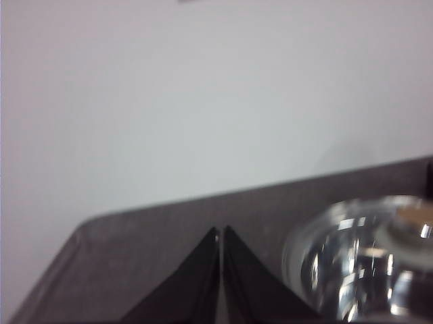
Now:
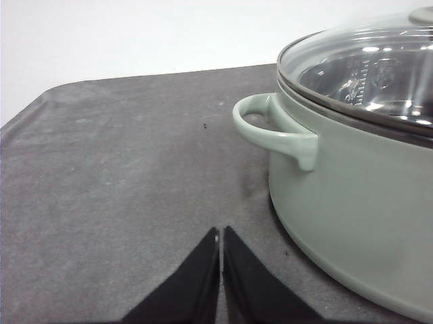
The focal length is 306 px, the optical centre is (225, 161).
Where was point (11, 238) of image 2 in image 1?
out of view
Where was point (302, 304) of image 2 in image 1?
on the gripper
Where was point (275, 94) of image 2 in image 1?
hidden
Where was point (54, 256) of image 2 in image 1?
out of view
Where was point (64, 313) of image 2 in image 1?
out of view
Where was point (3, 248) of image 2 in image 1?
out of view
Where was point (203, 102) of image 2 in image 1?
hidden
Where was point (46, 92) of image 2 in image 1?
[78, 227]
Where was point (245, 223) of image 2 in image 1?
out of view
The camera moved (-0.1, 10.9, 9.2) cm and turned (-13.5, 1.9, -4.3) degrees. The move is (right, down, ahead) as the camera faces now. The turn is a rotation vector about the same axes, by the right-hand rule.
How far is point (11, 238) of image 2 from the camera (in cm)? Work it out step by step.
In image 1: out of view, so can't triangulate
Estimated depth ≈ 30.4 cm
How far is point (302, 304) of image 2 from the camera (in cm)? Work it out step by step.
In image 1: it moves with the camera, so can't triangulate
Estimated depth ≈ 7.5 cm
